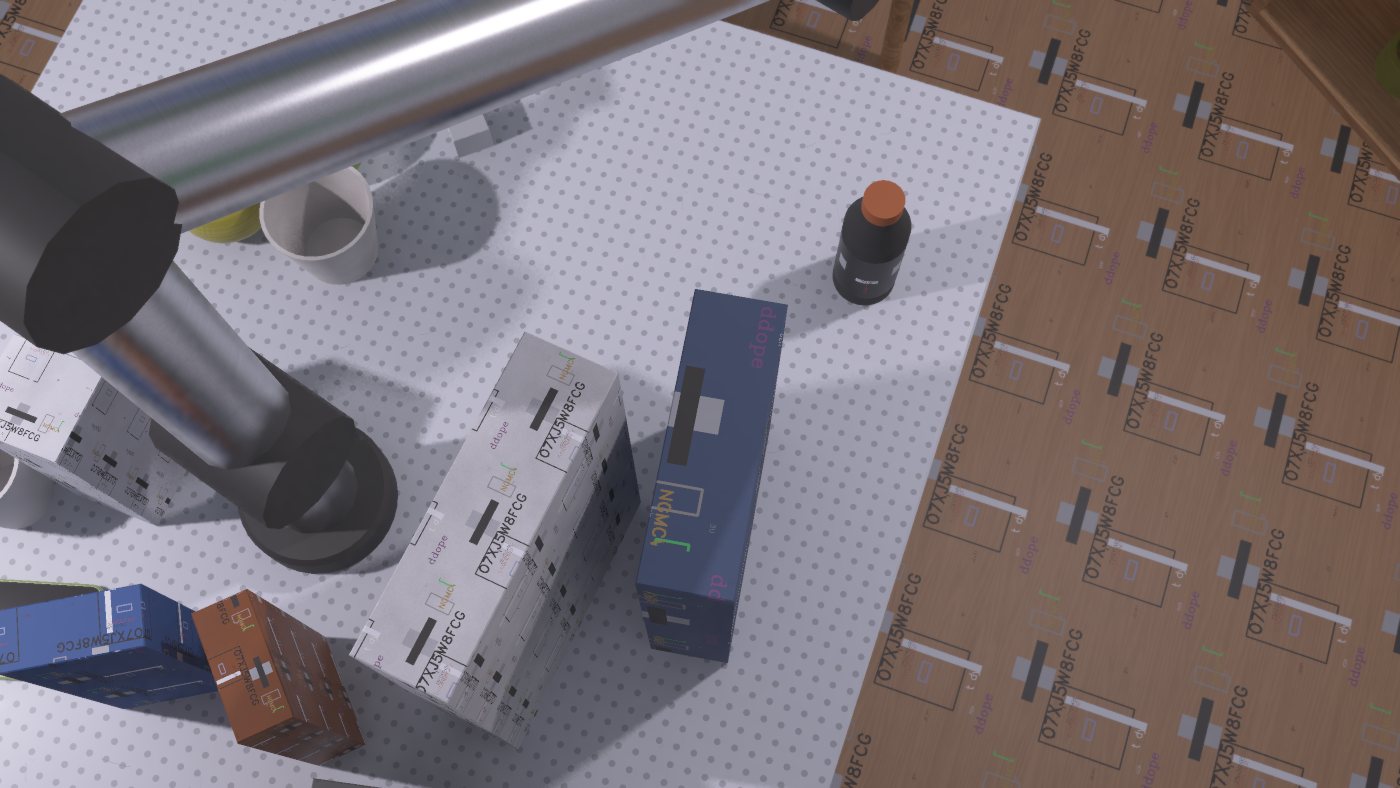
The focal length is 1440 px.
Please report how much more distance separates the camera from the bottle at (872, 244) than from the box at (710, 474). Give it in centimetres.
20.6
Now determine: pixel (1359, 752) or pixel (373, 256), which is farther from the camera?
pixel (1359, 752)
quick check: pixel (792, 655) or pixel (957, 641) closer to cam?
pixel (792, 655)
